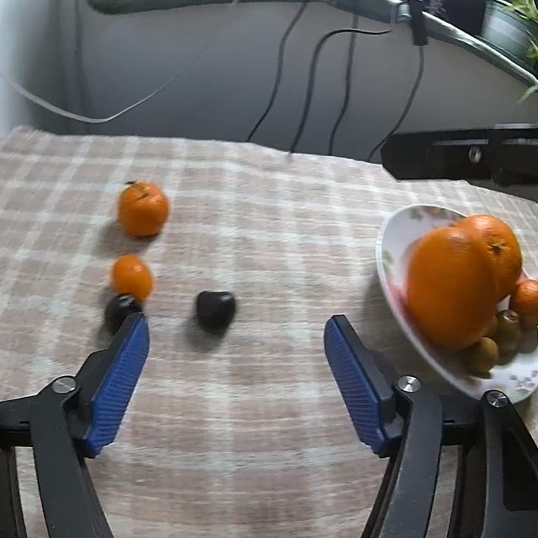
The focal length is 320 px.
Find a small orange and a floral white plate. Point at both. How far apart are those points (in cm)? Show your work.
Small orange: pixel (131, 275), depth ~ 17.6 cm
Floral white plate: pixel (390, 241), depth ~ 21.0 cm
Gap across the image ~ 16.9 cm
Depth gap = 21.0 - 17.6 = 3.4 cm
Straight-line distance = sqrt(gap across the image**2 + depth gap**2) = sqrt(16.9**2 + 3.4**2) = 17.2 cm
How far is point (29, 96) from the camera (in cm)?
31.5
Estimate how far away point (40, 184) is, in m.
0.24
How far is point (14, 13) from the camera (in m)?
0.23
